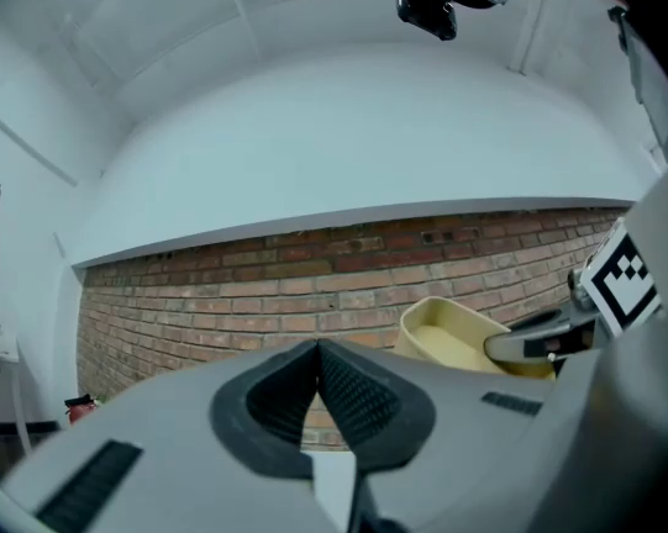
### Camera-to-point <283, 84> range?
72.4 cm

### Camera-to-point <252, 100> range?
70.8 cm

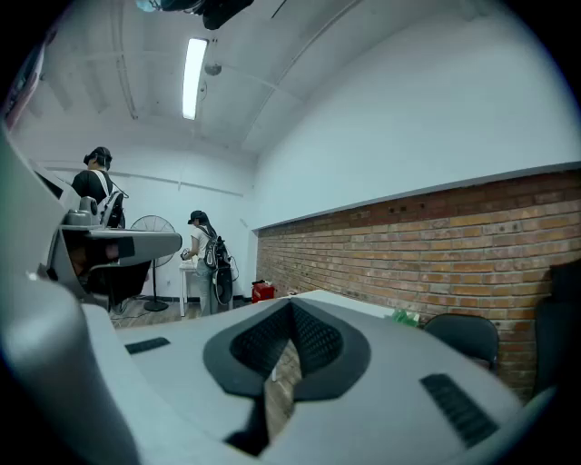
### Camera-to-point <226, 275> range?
163.8 cm

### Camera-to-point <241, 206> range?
256.8 cm

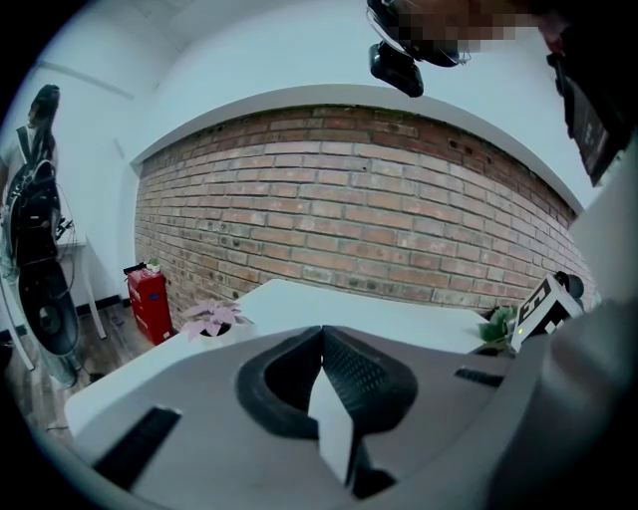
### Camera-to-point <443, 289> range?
44.6 cm

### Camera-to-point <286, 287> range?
48.4 cm

